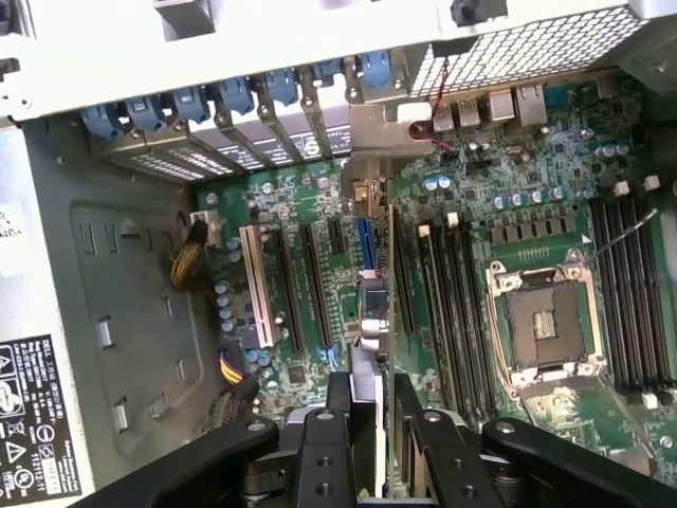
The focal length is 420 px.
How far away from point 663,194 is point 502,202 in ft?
0.361

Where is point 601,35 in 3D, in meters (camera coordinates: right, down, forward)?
(0.130, -0.111, 0.204)

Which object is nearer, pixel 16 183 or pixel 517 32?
pixel 16 183

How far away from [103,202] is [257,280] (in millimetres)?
116

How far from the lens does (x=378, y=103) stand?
0.188 meters

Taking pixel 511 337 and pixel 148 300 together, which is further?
pixel 511 337

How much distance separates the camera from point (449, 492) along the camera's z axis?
2.88 inches

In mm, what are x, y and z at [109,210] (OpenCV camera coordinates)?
(-112, -24, 204)

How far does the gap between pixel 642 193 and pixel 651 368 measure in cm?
12.4

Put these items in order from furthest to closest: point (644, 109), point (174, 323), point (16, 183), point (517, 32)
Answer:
point (644, 109)
point (174, 323)
point (517, 32)
point (16, 183)

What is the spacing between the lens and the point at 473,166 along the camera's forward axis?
0.286m

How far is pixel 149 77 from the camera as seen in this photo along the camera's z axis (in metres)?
0.147

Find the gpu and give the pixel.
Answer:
(389,274)

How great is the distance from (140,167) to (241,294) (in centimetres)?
11.5

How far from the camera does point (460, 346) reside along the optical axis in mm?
297

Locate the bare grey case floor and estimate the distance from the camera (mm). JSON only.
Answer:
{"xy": [127, 316], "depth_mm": 205}

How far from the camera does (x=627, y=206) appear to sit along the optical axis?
0.936 feet

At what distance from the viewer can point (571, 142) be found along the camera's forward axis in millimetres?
290

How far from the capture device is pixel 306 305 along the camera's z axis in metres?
0.302
